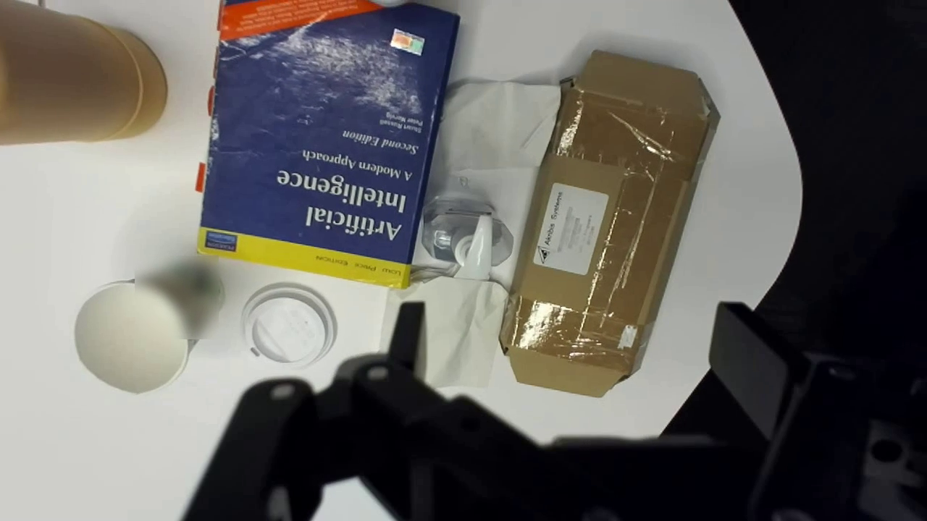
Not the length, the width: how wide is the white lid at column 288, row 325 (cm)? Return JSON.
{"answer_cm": 9.2}
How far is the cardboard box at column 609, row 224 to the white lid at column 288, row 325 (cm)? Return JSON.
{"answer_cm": 32.0}
